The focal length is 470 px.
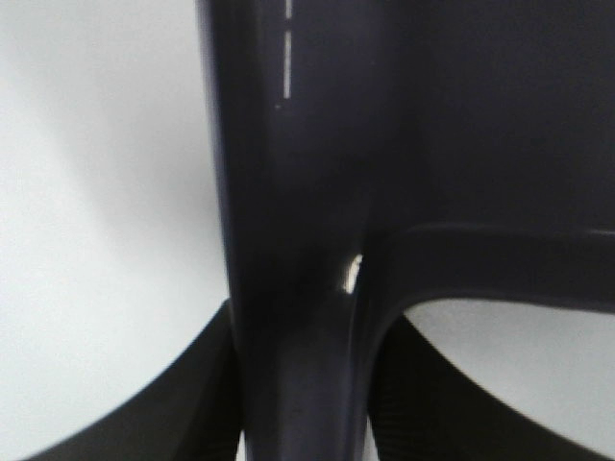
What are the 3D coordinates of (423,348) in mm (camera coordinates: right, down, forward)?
(23, 27, 92)

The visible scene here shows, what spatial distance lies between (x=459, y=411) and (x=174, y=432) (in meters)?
0.042

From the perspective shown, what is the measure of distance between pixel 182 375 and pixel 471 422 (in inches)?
1.86

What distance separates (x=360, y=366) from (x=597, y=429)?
0.239ft

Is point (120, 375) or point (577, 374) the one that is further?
point (120, 375)

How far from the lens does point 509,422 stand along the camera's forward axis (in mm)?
69

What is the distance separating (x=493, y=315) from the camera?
125 mm

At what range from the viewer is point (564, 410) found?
0.137m

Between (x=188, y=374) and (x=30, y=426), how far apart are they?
176 millimetres

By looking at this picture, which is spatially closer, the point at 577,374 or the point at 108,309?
the point at 577,374

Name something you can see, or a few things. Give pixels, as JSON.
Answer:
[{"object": "dustpan", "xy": [316, 144]}]

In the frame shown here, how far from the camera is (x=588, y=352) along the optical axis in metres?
0.125

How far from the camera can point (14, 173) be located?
137 mm

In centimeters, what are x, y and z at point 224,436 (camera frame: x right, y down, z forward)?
(-1.6, 4.4, 9.2)

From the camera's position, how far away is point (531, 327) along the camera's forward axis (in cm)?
12.5

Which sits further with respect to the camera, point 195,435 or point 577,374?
point 577,374

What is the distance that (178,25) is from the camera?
4.10 inches

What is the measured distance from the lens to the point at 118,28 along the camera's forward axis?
108 mm
